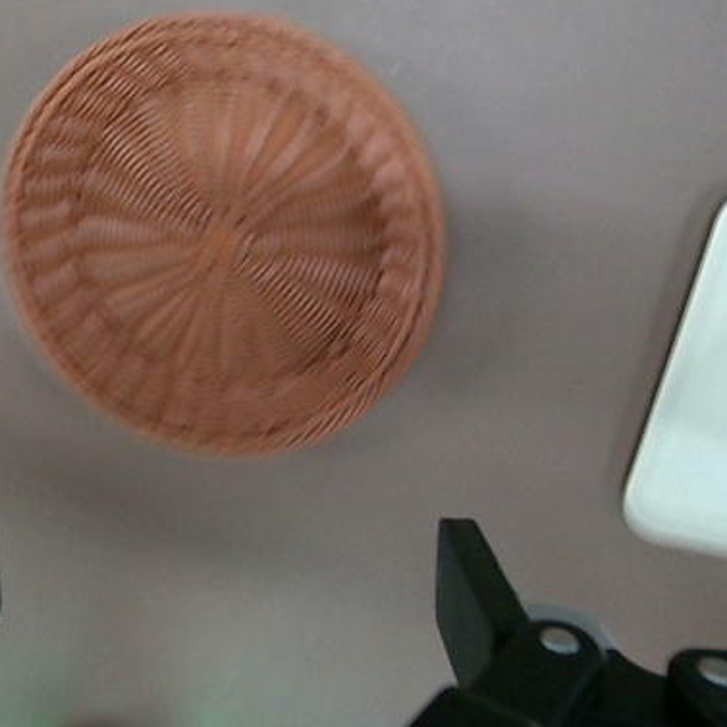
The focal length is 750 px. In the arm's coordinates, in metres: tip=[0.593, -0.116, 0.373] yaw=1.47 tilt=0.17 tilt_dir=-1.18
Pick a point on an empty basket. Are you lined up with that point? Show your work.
Empty basket: pixel (220, 232)
Spot straight below the gripper: (335, 237)
Gap right in the image: about -0.081 m
Gap up in the image: about 0.003 m
Image right, in the arm's axes = (cos(yaw), sin(yaw)) = (cos(1.47), sin(1.47)) = (0.101, 0.995)
Image up, in the arm's axes = (-sin(yaw), cos(yaw)) = (-0.995, 0.101)
Move = gap right * image right + gap up * image up = -0.081 * (0.101, 0.995) + 0.003 * (-0.995, 0.101) = (-0.011, -0.080) m
Goal = tip + move = (0.593, -0.116) + (-0.011, -0.080) = (0.582, -0.196) m
Length of the move = sqrt((-0.011)^2 + (-0.080)^2) = 0.081 m
Lined up (within 0.02 m)? 0.081 >= 0.02, so no
